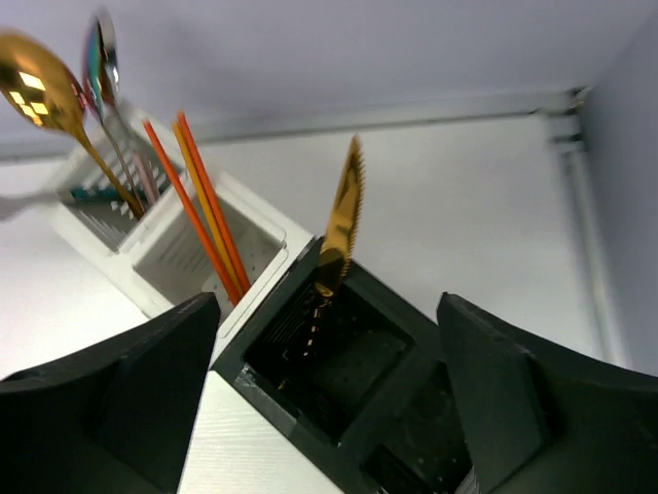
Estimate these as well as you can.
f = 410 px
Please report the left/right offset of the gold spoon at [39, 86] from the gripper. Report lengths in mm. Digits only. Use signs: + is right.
-190
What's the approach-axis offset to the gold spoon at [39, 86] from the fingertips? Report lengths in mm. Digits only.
168
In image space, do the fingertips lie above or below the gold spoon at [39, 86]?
Below
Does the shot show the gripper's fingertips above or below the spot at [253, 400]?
Above
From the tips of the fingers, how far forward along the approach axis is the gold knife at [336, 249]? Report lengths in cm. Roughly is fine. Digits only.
7
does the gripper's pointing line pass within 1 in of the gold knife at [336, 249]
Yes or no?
No
